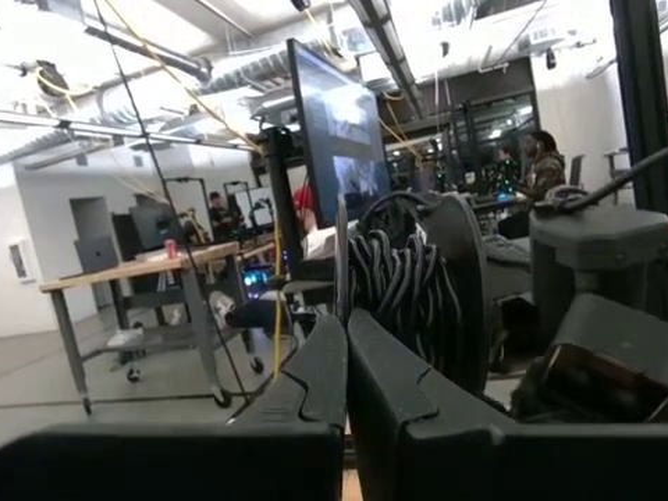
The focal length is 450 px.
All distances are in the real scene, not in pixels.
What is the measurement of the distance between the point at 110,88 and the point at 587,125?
5429 millimetres

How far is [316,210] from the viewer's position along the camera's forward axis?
1.024 meters

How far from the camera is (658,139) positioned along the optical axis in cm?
56.2

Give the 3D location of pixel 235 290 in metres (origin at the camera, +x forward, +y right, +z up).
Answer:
(3.355, -0.742, -0.299)

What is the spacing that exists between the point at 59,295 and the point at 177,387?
1.037 meters

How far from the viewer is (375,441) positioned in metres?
0.071

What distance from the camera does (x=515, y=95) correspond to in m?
5.537

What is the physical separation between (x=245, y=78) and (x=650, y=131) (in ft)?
14.659

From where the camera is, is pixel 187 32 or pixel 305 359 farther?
pixel 187 32

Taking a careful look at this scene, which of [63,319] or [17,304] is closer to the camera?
[63,319]

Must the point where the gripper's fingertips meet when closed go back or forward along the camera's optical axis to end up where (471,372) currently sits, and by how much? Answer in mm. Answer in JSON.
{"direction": "forward", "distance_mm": 37}

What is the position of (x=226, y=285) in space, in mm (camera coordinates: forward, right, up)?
(3383, -823, -270)

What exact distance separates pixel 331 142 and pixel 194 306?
77.97 inches

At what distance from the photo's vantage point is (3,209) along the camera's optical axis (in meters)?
5.096

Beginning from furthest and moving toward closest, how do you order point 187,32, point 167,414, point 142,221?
point 187,32 → point 142,221 → point 167,414

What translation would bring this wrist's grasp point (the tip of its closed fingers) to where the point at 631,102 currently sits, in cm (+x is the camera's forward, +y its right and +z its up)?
(46.1, 35.9, 20.1)

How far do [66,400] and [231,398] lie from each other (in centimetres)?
133.4

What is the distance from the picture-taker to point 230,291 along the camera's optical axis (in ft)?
11.066

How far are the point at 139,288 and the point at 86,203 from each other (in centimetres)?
283.5

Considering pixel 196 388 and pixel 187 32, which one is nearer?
pixel 196 388

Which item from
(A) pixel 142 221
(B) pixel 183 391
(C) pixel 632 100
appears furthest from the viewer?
(A) pixel 142 221

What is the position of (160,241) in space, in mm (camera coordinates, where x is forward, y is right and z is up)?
(3518, -1385, 71)

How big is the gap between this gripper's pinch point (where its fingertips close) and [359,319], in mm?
13

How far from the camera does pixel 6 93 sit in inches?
146.02

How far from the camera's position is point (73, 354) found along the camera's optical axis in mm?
3028

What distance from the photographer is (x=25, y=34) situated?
3170mm

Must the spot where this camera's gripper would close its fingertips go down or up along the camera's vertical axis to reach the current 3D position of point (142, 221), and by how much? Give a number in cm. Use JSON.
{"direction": "up", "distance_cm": 24.5}
